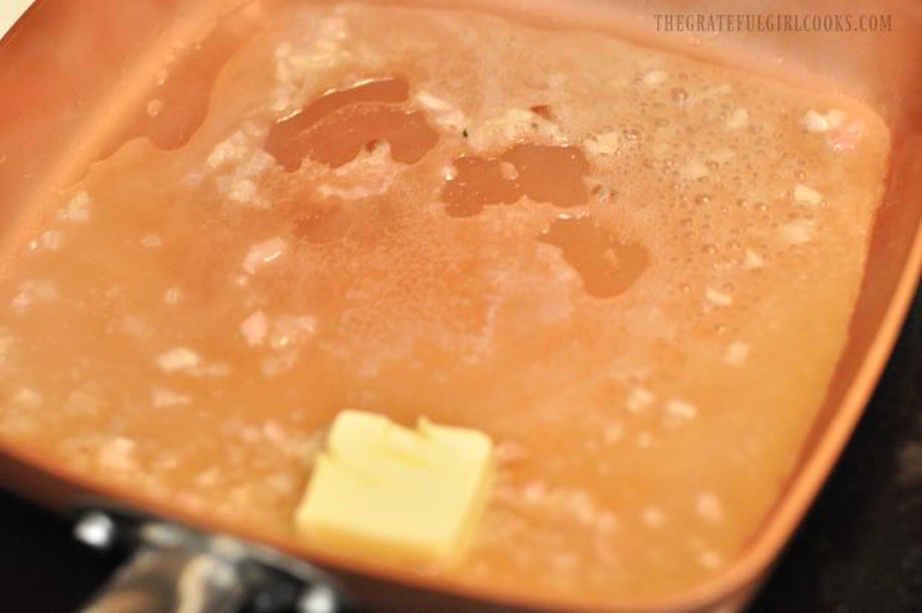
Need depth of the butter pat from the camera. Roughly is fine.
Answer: 305 mm
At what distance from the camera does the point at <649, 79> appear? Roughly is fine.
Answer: 394 mm
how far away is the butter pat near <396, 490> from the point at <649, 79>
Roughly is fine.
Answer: 133 mm
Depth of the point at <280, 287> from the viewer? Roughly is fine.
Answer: 359 mm
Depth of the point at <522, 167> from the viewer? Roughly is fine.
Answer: 378 mm
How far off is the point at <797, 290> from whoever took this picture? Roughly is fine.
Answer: 348 mm
